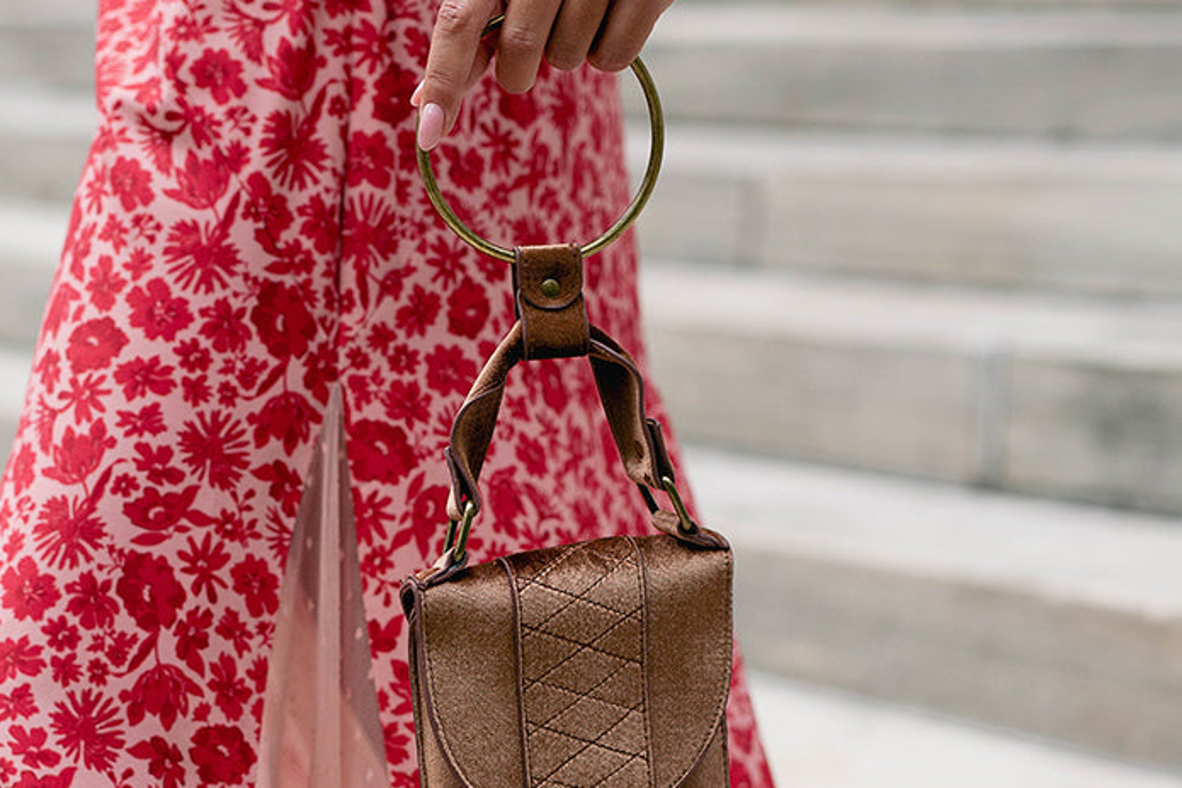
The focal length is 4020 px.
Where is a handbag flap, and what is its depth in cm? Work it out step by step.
Position in the image: (579, 676)
Opposite edges: (444, 749), (730, 591)
Size in the image = sqrt((730 - 444)^2 + (749 - 591)^2) = 327 px
Actual size: about 13.5 cm
Depth = focal length * actual size / size in the image = 4020 * 13.5 / 327 = 166.0 cm
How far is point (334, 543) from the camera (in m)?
1.749
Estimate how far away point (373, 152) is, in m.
1.708
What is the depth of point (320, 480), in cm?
174.0
